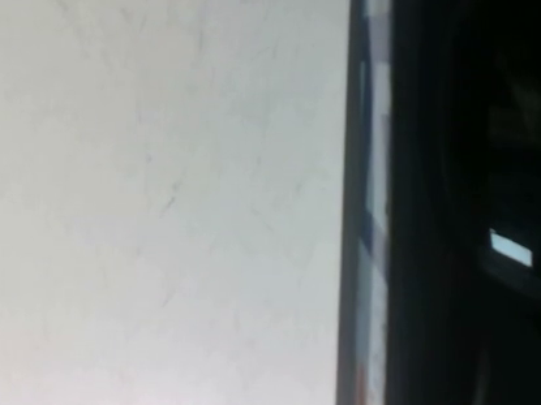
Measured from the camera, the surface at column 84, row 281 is 151 millimetres away.
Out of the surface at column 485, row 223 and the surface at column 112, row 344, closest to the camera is the surface at column 485, row 223.
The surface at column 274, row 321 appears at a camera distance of 153 millimetres.
